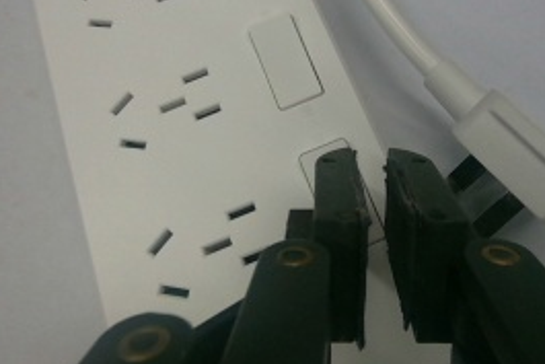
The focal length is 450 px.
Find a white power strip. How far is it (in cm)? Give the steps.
Location: (208, 99)
Edge pixels: (64, 129), (341, 65)
Size in pixels = √((341 − 64)² + (129 − 65)²) = 284 px
True size ≈ 8.4 cm
Depth = focal length × true size / size in pixels = 450 × 8.4 / 284 = 13.3 cm
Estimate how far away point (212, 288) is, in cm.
11.6
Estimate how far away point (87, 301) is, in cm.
14.1
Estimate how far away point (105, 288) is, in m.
0.12
